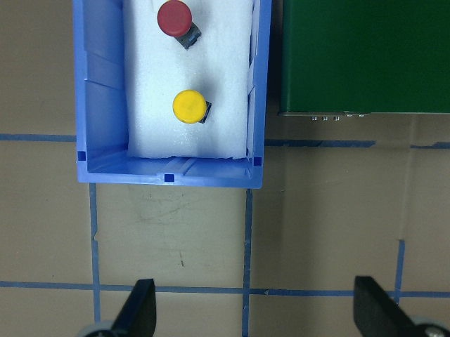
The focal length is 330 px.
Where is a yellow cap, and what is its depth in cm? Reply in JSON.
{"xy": [190, 103], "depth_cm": 37.0}
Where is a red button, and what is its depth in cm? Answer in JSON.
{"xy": [174, 13], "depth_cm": 35.7}
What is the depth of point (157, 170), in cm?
38.1
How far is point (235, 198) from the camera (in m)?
0.499
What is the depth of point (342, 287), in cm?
51.9
